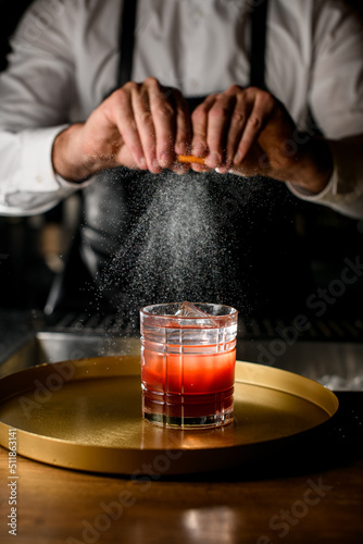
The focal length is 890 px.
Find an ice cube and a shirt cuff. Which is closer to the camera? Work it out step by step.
Ice cube: at (190, 311), depth ~ 69.9 cm
Shirt cuff: at (44, 162), depth ~ 109.5 cm
Comparison: 69.9 < 109.5
Answer: ice cube
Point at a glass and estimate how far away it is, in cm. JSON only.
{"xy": [188, 365], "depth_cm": 66.8}
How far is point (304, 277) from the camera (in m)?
1.252
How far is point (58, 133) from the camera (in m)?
1.077
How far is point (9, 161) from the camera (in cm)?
117.0
